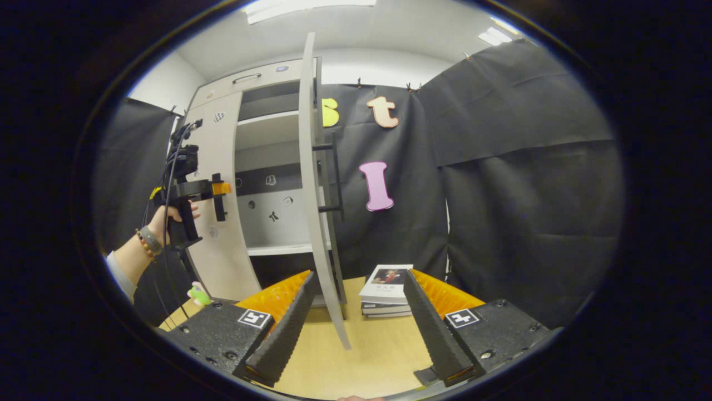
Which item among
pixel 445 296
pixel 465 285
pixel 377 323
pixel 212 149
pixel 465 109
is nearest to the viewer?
pixel 445 296

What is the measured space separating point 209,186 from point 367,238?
866mm

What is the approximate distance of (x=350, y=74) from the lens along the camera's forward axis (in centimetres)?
99.4

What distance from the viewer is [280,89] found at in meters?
0.456

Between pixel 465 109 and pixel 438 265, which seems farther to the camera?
pixel 438 265

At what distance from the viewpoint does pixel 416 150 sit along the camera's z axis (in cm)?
103.9

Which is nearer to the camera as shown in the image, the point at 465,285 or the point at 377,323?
the point at 377,323

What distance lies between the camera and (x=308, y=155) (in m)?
0.207

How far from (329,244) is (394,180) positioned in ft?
2.294

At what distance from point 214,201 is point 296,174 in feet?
1.315

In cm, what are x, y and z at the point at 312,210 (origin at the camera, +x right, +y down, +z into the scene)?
(-5.4, 0.8, 21.3)

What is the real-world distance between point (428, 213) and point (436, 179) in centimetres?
25.3

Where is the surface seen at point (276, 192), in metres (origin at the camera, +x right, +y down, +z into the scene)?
(-0.351, -0.059, 0.720)

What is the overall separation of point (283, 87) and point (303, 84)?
0.399 metres

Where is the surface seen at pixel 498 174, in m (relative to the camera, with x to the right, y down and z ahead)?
(0.652, -0.162, 0.623)

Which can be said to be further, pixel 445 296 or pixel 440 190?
pixel 440 190

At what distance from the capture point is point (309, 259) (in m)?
0.742

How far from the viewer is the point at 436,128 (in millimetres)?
960

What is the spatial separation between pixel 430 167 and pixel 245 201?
3.471ft

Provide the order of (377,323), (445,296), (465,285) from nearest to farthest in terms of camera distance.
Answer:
(445,296) < (377,323) < (465,285)

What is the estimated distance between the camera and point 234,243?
0.418 metres

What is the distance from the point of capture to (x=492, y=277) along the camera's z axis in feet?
2.316
